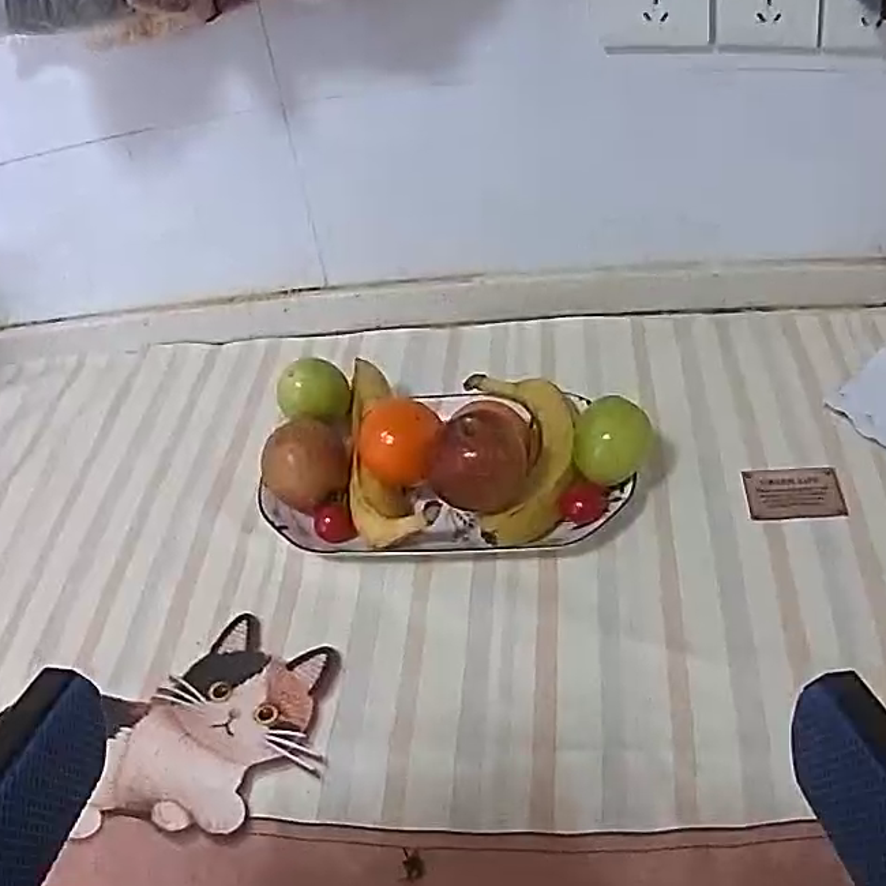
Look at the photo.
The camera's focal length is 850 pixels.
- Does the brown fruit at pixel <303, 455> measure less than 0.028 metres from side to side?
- Nope.
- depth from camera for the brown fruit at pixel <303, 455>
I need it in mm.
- Approx. 587 millimetres.
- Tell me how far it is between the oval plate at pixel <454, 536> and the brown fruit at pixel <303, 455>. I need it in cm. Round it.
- Approx. 12 centimetres.
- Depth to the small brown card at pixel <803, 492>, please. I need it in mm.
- Approx. 586 millimetres.
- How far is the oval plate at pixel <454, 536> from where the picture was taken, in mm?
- Approx. 586 millimetres.
